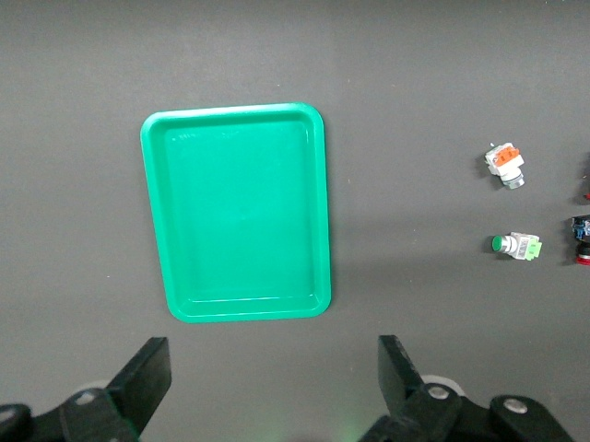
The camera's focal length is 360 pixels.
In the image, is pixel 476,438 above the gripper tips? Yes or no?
no
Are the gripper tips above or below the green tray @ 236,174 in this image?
below
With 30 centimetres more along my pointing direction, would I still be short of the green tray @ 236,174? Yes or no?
yes
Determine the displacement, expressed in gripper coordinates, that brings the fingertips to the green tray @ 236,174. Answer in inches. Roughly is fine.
left 3, up 4, forward 16
